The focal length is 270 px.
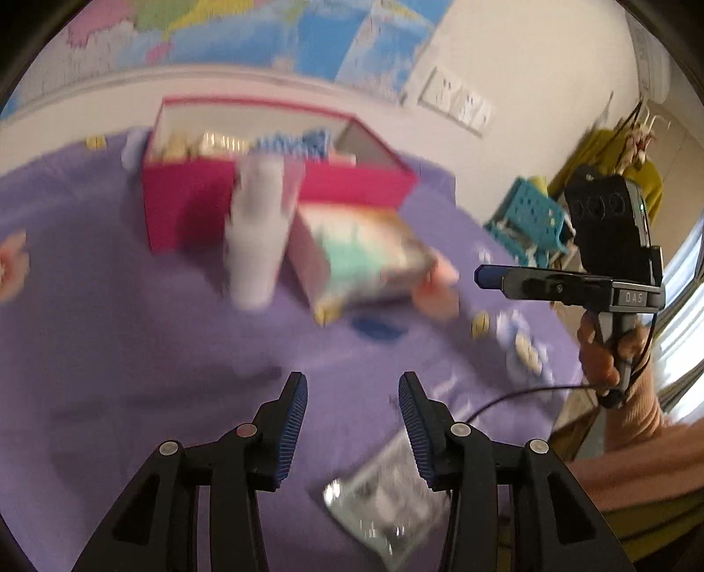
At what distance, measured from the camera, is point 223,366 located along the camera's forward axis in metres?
0.17

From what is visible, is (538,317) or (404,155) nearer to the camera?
(538,317)

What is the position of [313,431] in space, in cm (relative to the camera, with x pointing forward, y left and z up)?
(16.5, 2.6, -8.1)

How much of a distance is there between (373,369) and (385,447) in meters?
0.06

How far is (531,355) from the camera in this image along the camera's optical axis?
1.047ft

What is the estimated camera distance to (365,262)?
0.680 ft

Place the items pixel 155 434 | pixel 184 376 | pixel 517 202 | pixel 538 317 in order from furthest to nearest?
pixel 517 202, pixel 538 317, pixel 184 376, pixel 155 434

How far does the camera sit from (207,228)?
0.20 meters

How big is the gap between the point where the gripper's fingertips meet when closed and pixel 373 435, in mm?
74

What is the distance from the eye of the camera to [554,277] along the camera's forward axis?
0.433 feet

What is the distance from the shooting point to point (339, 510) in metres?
0.13

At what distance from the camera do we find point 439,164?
22.07 inches

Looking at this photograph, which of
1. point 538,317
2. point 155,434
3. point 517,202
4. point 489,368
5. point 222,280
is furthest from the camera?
point 517,202

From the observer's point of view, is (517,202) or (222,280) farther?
(517,202)

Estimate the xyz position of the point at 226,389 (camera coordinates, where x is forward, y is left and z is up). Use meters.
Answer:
(0.158, 0.083, -0.053)

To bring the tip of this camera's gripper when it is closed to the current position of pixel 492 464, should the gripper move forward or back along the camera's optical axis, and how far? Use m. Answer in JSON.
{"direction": "back", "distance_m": 0.073}

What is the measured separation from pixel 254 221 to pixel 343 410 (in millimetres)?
138

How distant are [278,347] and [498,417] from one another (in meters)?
0.22

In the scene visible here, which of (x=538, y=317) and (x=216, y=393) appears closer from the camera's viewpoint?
(x=216, y=393)

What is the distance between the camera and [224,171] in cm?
16.7

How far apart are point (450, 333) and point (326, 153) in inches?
8.94

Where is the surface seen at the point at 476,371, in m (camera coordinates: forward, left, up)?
(0.258, -0.129, -0.065)

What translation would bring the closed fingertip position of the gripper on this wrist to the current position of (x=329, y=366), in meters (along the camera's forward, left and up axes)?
(0.070, 0.017, -0.008)

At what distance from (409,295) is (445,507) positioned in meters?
0.21

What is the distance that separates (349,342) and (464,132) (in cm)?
58.7

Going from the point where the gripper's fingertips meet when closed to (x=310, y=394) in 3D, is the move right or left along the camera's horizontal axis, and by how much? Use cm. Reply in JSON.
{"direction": "left", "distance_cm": 2.9}

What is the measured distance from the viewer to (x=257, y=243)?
0.16 metres
